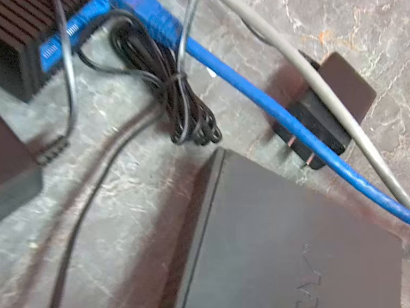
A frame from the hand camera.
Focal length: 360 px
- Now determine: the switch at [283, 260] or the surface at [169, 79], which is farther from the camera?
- The surface at [169, 79].
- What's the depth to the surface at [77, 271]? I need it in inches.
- Around 5.3 in.
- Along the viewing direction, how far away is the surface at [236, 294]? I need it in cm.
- Around 12.8 cm.
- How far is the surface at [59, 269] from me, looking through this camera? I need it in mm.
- Around 133 mm.
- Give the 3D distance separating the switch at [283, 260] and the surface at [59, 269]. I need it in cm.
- Around 8.9 cm.
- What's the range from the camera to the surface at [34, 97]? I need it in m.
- Around 0.160 m.
